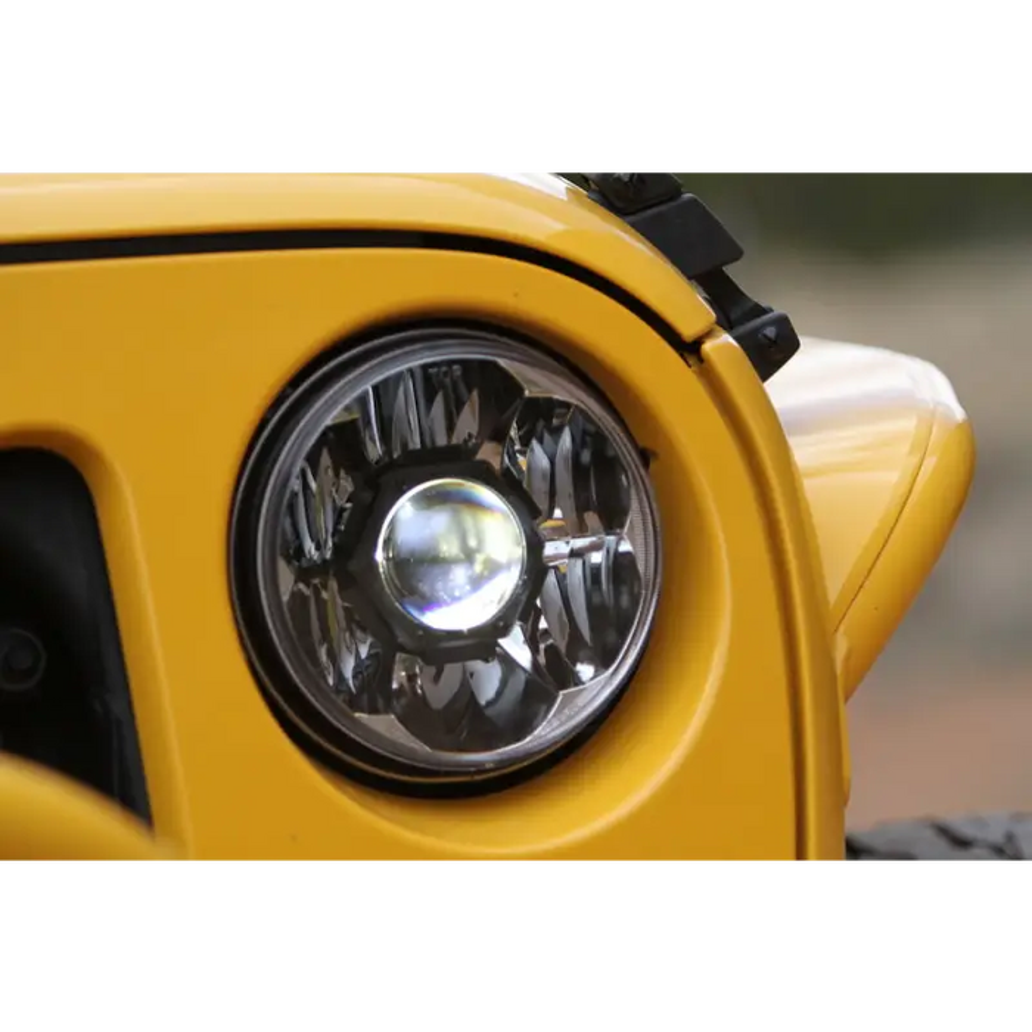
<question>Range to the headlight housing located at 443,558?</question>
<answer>Measured from the camera, the headlight housing located at 443,558 is 83.6 cm away.</answer>
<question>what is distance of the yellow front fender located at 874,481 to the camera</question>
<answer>The distance from the camera to the yellow front fender located at 874,481 is 102.6 cm.</answer>
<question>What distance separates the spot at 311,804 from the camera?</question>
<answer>The camera sees the spot at 311,804 at a depth of 79.9 cm.</answer>
